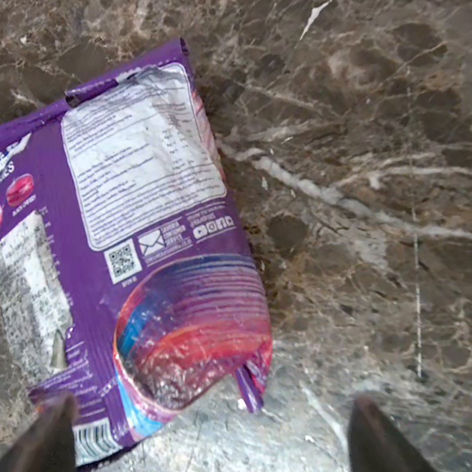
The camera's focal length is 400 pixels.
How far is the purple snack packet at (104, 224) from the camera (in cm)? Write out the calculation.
Actual size ≈ 12.1 cm
Opposite edges: (64, 98), (167, 421)
Size in pixels = sqrt((167 - 64)^2 + (421 - 98)^2) = 339 px
Distance = focal length * actual size / size in pixels = 400 * 12.1 / 339 = 14.3 cm
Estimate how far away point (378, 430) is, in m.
0.08
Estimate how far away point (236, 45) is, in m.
0.17
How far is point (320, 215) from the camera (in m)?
0.16
